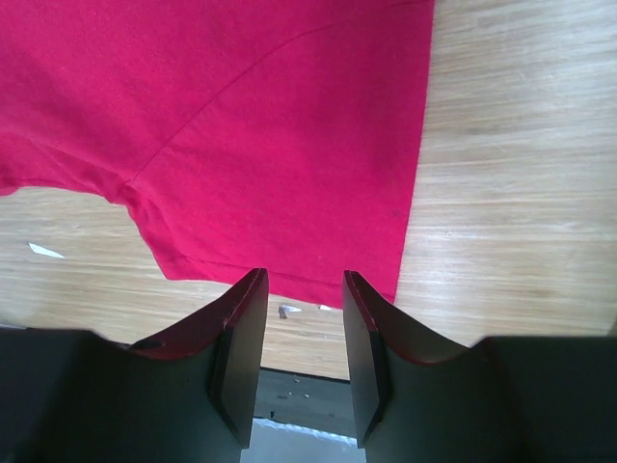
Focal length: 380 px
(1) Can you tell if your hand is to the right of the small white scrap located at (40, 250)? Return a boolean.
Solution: true
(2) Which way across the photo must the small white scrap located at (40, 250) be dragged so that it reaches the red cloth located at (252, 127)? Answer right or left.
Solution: right
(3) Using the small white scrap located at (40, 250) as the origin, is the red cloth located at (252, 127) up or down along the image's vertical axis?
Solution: up
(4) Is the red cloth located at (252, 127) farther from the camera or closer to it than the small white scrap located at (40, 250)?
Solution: closer
